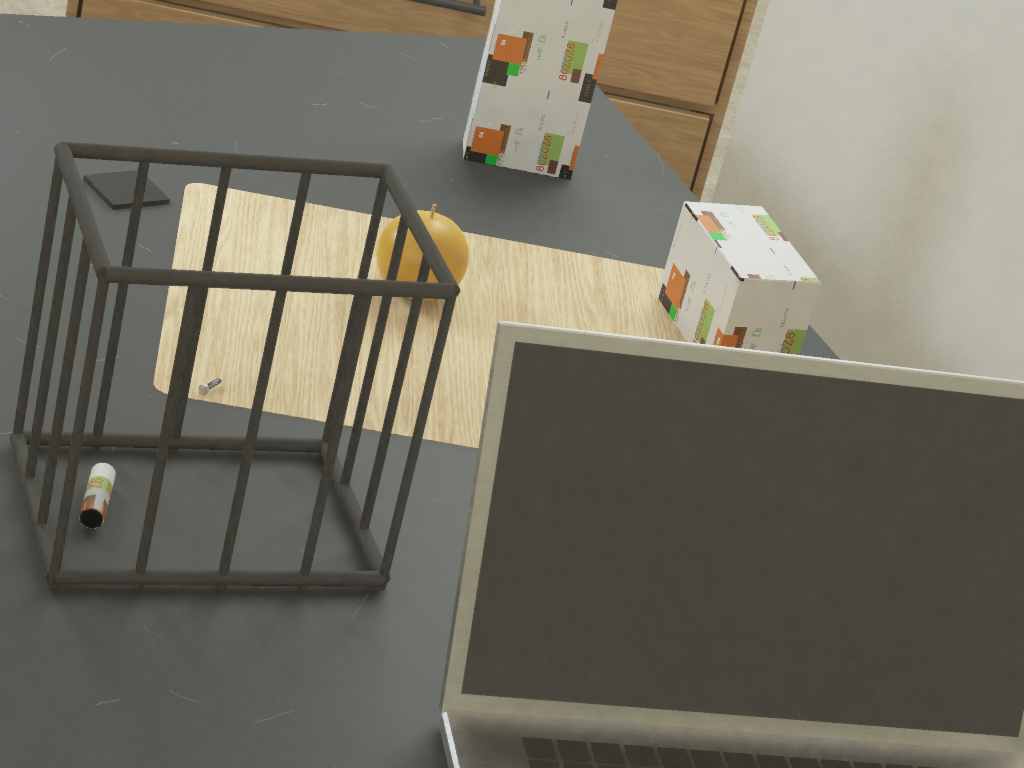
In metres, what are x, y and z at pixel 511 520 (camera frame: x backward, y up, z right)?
(-1.408, -0.072, 0.000)

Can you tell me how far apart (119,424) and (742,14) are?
1432mm

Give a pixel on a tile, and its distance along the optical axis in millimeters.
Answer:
(122, 189), 1877 millimeters

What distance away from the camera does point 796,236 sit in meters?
2.351

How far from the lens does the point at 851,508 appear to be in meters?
1.452

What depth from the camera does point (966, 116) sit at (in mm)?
2117

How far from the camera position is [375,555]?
153.6 centimetres

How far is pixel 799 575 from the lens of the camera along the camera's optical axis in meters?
1.453

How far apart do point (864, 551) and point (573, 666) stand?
174 mm

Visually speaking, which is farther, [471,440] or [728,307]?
[728,307]

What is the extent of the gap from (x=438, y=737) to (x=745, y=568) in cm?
19.0

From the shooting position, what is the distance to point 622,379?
140.7cm

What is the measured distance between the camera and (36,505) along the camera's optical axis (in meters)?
1.503

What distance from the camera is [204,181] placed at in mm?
1926

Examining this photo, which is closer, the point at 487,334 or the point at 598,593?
the point at 598,593

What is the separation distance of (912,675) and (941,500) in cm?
10.1

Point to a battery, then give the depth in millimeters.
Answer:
(97, 496), 1517 millimeters

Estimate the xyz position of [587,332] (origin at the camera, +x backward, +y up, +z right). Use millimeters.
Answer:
(-1399, 27, 40)

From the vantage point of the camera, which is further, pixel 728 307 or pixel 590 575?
pixel 728 307
